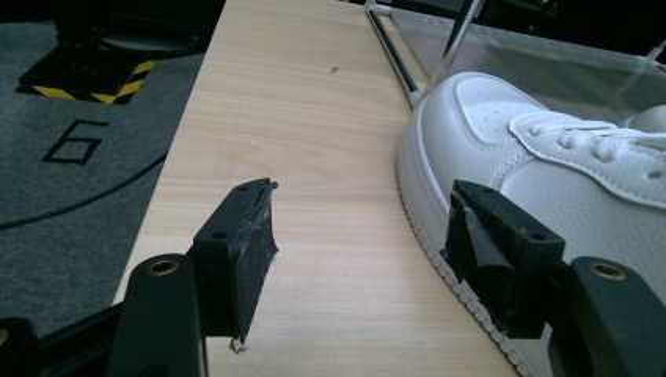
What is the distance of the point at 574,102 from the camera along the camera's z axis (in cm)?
36.2

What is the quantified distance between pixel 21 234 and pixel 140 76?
77.1cm

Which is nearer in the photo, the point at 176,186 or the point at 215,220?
the point at 215,220

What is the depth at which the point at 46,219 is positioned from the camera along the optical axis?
0.841 meters

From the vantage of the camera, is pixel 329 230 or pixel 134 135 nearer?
pixel 329 230

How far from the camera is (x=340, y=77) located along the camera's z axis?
11.95 inches

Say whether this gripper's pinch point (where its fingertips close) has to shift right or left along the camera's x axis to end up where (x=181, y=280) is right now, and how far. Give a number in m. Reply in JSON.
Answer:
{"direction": "left", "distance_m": 0.038}

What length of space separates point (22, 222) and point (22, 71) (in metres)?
0.736

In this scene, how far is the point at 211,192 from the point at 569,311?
162mm

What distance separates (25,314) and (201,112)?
76.7cm

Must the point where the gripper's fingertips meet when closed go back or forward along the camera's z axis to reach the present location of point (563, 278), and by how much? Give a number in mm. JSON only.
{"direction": "back", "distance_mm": 45}

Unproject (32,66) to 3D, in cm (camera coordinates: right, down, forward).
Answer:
(-111.3, -45.2, 125.3)

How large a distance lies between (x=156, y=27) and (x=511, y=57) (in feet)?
4.924

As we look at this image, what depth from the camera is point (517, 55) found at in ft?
1.433

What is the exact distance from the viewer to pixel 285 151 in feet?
0.712

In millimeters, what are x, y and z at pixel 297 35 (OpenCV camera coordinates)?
(-36, -159, 351)

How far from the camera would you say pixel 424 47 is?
385 mm

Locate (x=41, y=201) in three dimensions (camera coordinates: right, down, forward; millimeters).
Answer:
(-752, 33, 873)

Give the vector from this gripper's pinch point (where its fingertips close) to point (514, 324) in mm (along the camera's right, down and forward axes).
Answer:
(29, 22, -41)

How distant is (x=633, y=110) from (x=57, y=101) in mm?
1502

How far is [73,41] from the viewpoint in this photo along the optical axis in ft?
4.061

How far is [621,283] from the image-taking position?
0.199 ft

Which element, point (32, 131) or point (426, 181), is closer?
point (426, 181)

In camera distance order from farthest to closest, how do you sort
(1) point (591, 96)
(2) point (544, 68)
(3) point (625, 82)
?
(3) point (625, 82), (2) point (544, 68), (1) point (591, 96)

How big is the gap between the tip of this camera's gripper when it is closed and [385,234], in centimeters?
7.5

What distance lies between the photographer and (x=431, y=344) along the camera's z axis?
0.146m

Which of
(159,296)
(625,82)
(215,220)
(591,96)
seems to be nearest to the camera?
(159,296)
